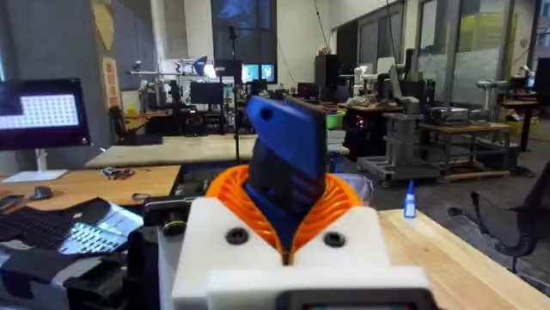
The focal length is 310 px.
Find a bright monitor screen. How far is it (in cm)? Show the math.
Position in the image: (45, 112)
Opposite edges: (43, 79), (45, 146)
Size in pixels = sqrt((45 - 43)**2 + (146 - 79)**2) = 67 px
Real size ~ 34.6 cm
Distance from the camera = focal length * real size / size in pixels = 310 * 34.6 / 67 = 160.1 cm
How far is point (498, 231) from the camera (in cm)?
161.5
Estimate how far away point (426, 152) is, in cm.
437.7
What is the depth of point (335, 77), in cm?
634.4
